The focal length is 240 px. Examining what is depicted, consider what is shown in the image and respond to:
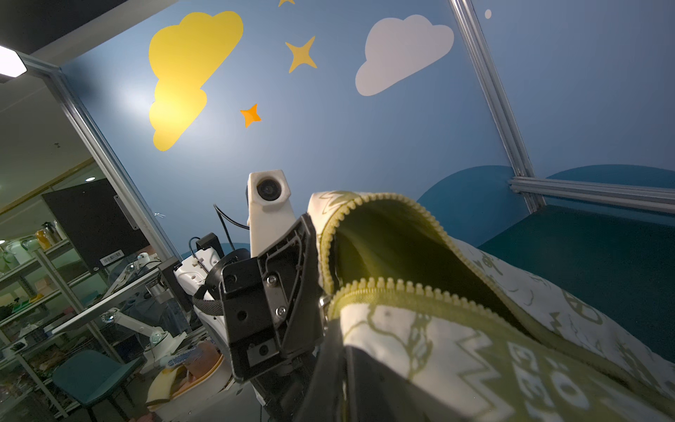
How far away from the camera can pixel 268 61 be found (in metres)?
0.653

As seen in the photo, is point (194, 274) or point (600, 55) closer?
point (194, 274)

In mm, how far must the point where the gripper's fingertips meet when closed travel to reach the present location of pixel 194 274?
373

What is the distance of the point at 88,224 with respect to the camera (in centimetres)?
67.2

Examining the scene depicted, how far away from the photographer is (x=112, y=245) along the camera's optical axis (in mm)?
697

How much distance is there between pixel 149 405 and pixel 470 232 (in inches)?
41.67

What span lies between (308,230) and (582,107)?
70.5cm

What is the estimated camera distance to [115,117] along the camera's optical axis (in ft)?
2.093

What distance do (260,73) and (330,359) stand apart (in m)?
0.719

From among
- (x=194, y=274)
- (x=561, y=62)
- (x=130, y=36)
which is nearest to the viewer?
(x=194, y=274)

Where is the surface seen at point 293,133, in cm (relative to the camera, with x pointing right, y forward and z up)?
(-13.2, 68.0, 16.3)

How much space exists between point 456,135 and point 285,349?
2.424ft

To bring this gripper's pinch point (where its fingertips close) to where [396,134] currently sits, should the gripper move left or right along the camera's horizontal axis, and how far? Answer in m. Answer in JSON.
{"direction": "right", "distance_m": 0.170}

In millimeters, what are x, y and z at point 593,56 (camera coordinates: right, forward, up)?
(500, 462, 252)

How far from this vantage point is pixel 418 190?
0.729 m

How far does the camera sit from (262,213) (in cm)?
20.7

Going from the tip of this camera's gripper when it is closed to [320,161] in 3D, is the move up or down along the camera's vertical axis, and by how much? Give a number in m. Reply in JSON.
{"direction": "up", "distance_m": 0.140}

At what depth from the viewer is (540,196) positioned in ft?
2.349

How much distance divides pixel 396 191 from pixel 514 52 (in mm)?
445

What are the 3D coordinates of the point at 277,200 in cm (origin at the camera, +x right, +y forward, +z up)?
(-5.5, 21.0, -0.5)

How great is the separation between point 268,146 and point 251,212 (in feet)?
1.678

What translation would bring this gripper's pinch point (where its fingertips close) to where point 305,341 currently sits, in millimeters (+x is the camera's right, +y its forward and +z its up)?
(-20, 52, -35)

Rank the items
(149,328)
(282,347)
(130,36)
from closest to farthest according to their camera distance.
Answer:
(282,347) < (130,36) < (149,328)

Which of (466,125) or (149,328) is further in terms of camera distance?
(149,328)

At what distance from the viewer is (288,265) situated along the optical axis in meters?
0.168

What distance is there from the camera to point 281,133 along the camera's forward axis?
0.678 meters

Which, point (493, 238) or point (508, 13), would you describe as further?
point (493, 238)
